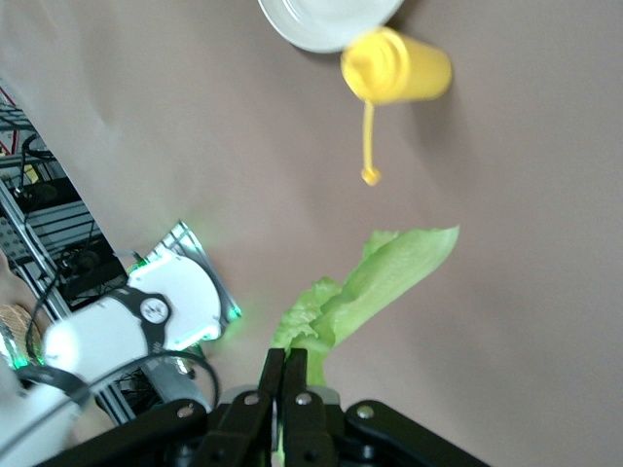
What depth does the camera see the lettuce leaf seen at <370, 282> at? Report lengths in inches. 6.4 inches.
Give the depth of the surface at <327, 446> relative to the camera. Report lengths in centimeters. 9.1 centimeters.
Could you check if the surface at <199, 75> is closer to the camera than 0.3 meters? No.
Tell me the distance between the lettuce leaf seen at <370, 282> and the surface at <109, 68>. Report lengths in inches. 26.3 inches.
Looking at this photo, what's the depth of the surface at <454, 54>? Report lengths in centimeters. 35.2 centimeters.
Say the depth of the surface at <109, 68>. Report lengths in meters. 0.630 meters.
